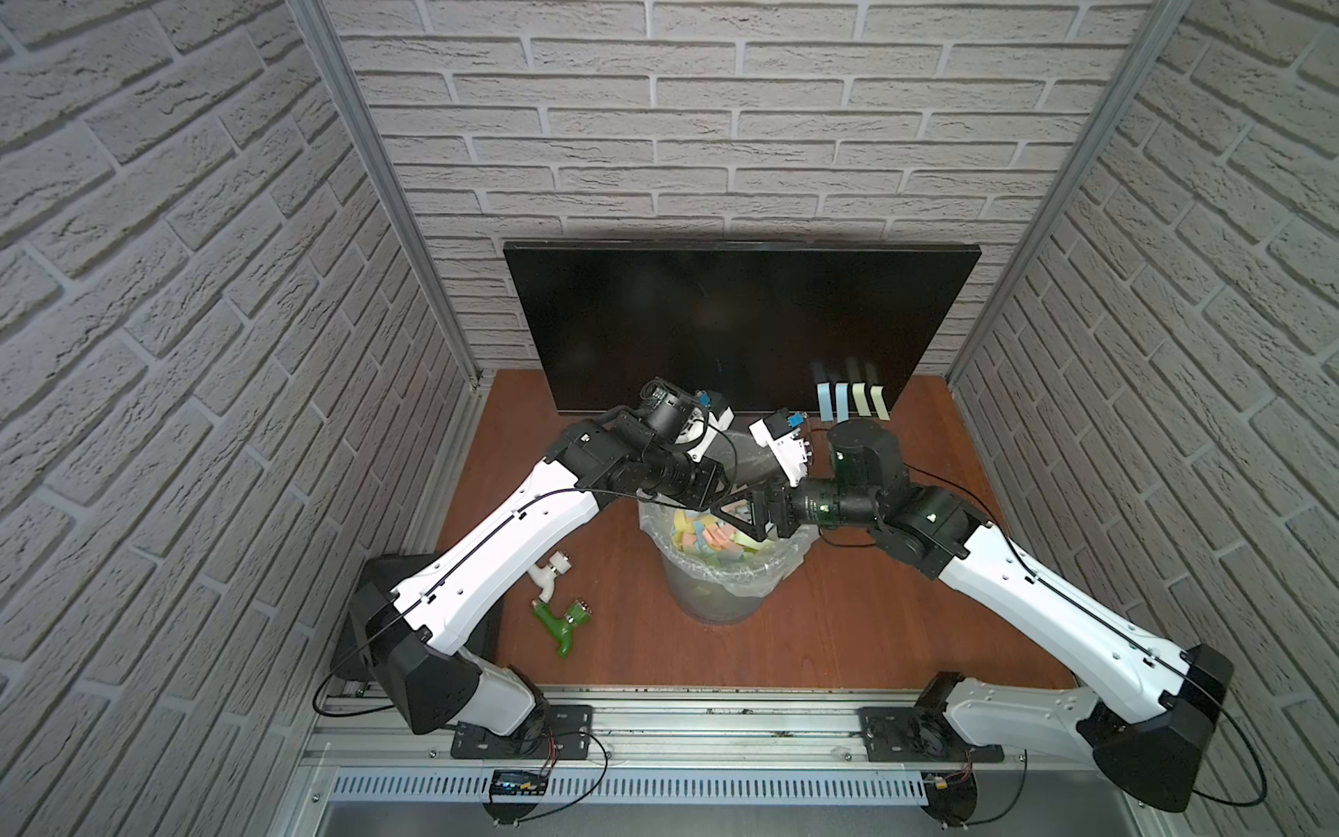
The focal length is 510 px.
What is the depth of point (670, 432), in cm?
56.0
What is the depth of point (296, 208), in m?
0.697
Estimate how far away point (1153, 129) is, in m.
0.737
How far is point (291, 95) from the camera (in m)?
0.692
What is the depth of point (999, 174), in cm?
89.2
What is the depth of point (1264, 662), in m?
0.590
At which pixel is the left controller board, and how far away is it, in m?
(503, 782), 0.734 m
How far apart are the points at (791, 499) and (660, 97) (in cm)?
66.0
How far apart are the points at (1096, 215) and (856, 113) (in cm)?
43.4
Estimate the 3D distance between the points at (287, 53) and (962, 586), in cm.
106.3
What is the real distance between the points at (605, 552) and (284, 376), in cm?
55.8
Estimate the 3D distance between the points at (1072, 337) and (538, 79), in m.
0.991
